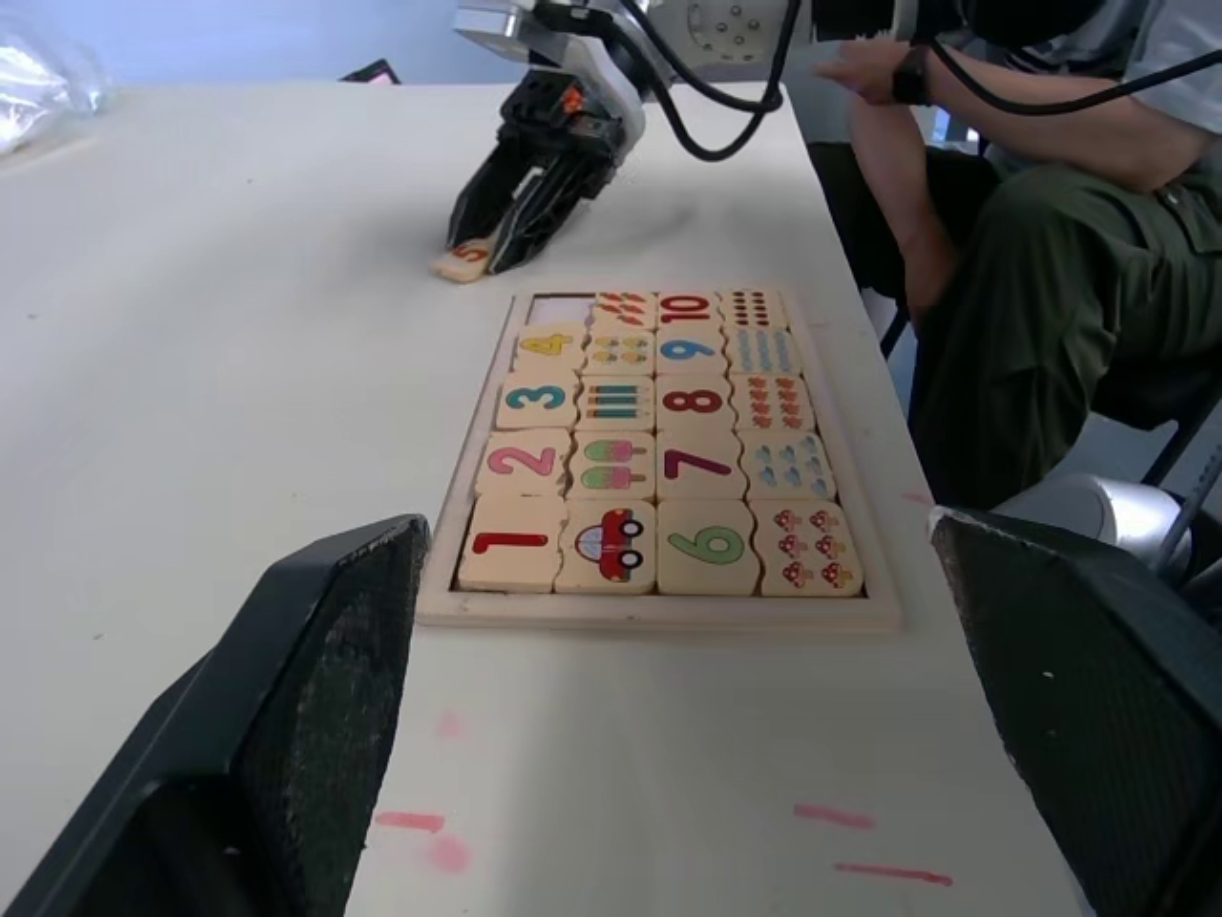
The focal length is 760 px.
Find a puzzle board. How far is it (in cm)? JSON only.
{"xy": [655, 476], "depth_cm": 25.1}
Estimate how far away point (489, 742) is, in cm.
17.9
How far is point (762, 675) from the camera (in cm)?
19.2
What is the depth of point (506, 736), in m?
0.180
